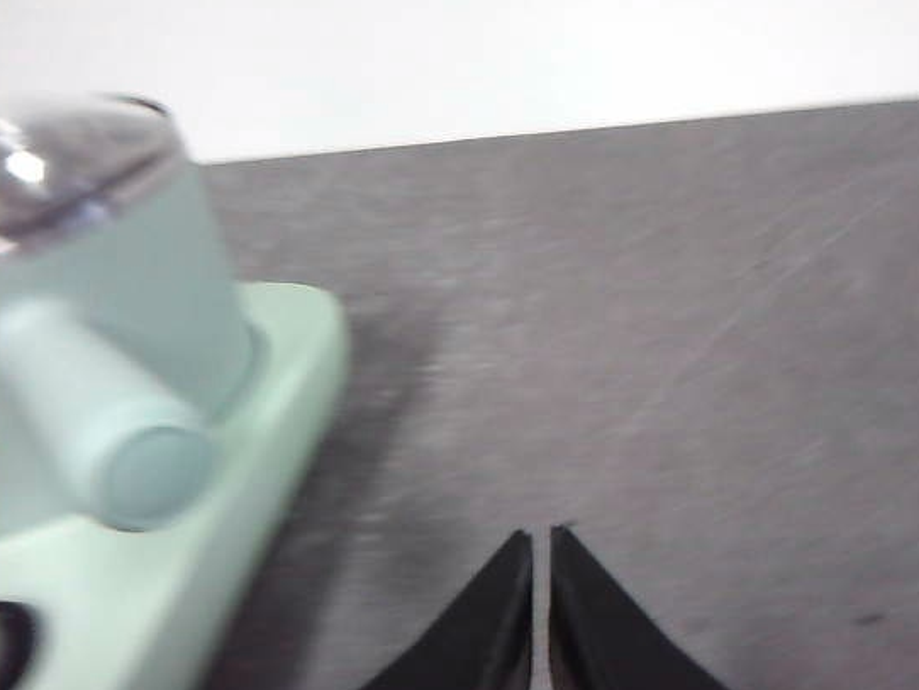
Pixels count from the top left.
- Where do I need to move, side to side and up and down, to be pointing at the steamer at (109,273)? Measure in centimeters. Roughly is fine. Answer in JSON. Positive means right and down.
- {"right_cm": -13, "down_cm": -2}
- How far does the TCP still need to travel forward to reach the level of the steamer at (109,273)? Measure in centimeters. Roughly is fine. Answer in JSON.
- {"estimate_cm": 12}
